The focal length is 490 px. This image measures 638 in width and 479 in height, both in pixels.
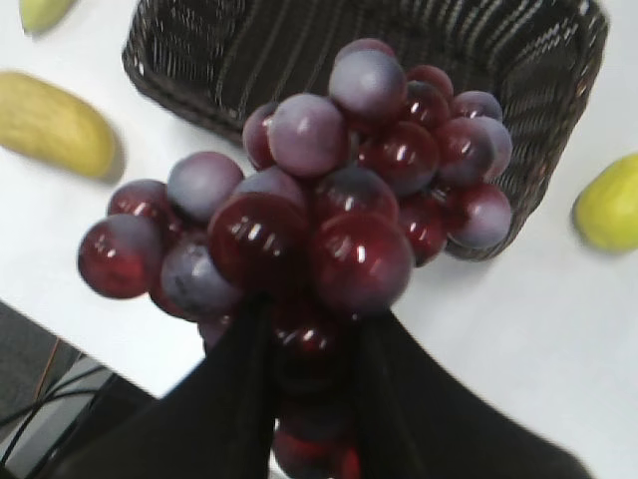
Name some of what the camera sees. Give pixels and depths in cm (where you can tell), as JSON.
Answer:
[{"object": "basket", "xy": [250, 60], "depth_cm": 45.1}, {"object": "grape", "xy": [331, 224]}]

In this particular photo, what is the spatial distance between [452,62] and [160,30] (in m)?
0.249

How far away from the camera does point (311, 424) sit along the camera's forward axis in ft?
0.363

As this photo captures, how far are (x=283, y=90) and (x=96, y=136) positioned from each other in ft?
0.543

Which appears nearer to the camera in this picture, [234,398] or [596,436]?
[234,398]

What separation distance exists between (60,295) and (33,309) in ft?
0.089

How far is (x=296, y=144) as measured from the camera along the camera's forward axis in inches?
4.64

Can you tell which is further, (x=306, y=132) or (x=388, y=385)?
(x=306, y=132)

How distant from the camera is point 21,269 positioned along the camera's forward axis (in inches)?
17.59

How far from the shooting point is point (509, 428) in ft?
0.211

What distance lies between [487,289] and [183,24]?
0.341 meters

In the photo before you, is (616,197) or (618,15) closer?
(616,197)

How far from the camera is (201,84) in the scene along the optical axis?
44.1 cm

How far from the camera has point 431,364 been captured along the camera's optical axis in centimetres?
8.2

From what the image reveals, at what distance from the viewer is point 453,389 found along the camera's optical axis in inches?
2.94

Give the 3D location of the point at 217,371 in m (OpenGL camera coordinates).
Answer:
(-0.017, -0.025, -0.081)

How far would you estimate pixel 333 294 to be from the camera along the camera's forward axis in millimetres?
98

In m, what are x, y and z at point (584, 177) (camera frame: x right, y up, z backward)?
(0.223, 0.037, -0.417)
